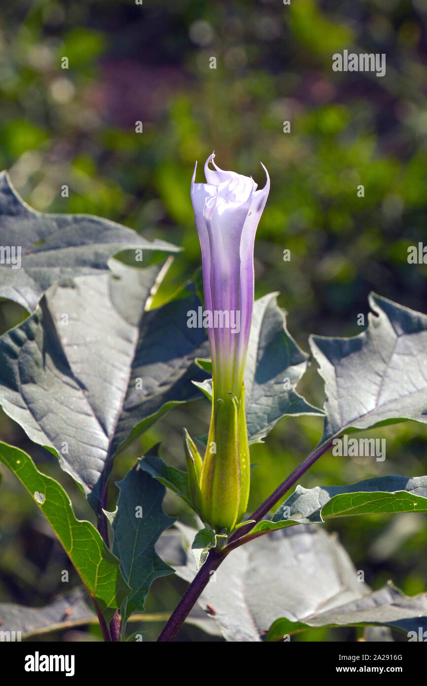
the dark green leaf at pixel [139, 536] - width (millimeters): 15
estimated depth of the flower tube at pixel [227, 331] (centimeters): 23
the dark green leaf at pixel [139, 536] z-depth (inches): 10
